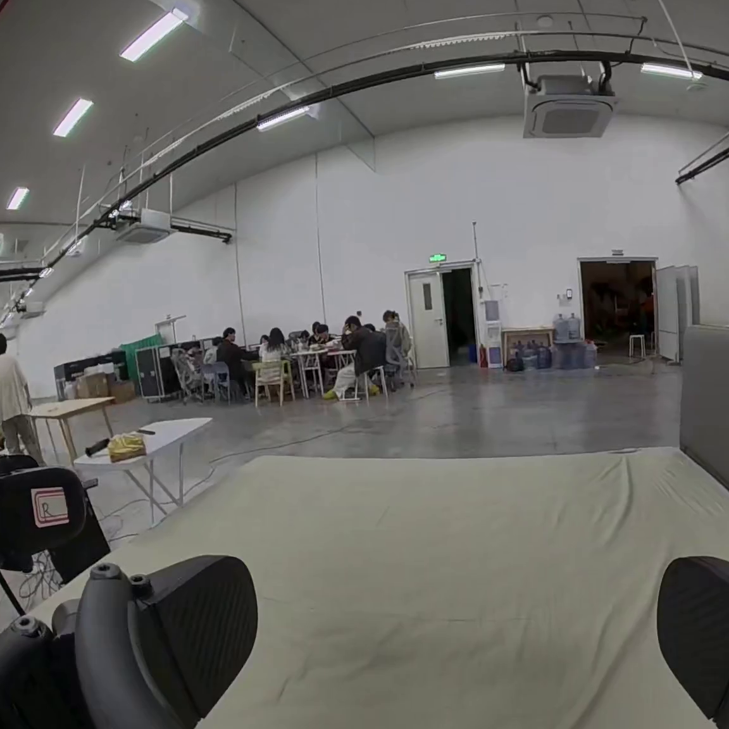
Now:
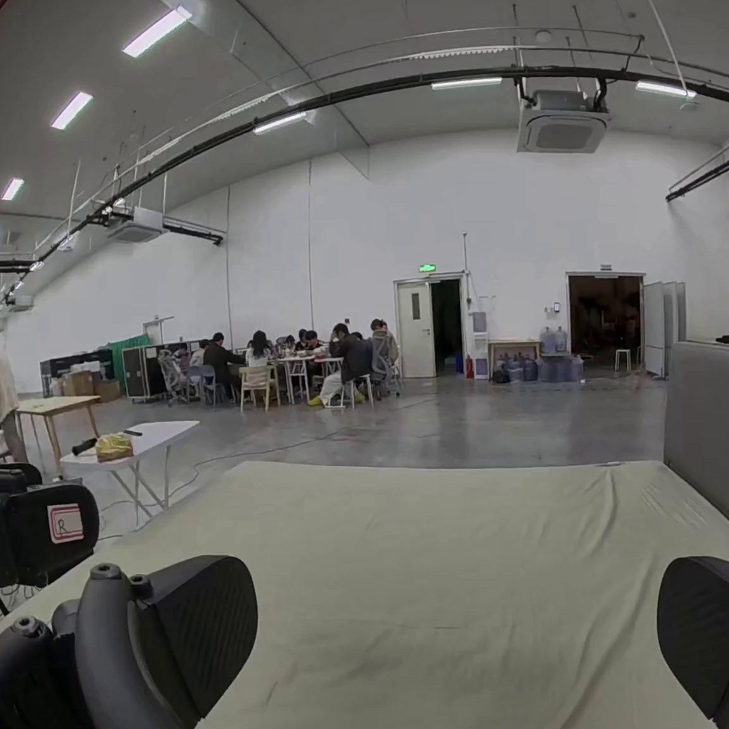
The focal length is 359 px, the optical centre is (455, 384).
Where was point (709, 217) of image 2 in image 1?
[720, 200]
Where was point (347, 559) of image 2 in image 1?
[360, 552]
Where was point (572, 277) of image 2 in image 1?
[584, 263]
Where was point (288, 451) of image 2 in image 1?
[303, 445]
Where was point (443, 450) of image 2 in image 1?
[459, 439]
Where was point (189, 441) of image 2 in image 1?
[203, 438]
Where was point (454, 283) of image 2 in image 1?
[465, 272]
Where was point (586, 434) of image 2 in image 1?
[601, 421]
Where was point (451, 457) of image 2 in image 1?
[467, 447]
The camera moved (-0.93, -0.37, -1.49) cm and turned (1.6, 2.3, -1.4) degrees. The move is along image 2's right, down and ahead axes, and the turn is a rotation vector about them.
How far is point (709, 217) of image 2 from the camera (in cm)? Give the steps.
Match in image 1: (720, 200)
Lens distortion: too large to triangulate
Depth by eye ≈ 608.7 cm
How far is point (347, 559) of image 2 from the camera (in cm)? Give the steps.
Match in image 1: (360, 552)
Lens distortion: too large to triangulate
Depth by eye ≈ 87.5 cm
